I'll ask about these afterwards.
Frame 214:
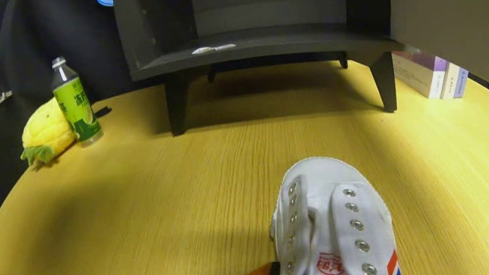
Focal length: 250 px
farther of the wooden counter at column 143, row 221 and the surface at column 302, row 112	The surface at column 302, row 112.
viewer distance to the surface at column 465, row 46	126 millimeters.
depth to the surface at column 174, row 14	384 millimeters.
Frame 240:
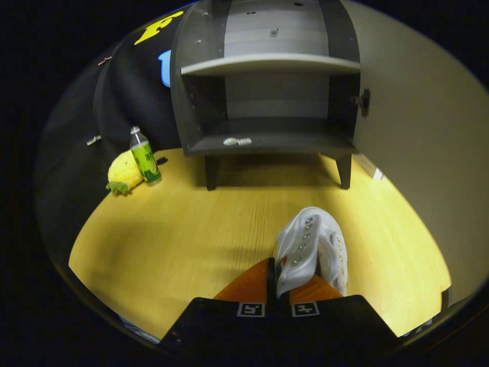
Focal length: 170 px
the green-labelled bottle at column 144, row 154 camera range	396 millimeters.
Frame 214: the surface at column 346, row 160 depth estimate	244 millimeters.
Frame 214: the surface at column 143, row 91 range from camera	600 millimeters.
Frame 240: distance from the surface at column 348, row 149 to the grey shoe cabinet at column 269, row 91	358 millimeters.
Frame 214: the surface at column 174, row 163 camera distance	291 millimeters.
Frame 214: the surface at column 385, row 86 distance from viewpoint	302 millimeters.
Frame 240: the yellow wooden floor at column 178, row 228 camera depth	300 millimeters.
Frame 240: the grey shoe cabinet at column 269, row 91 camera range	462 millimeters.
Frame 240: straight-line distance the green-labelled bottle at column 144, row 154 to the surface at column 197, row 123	192 millimeters.
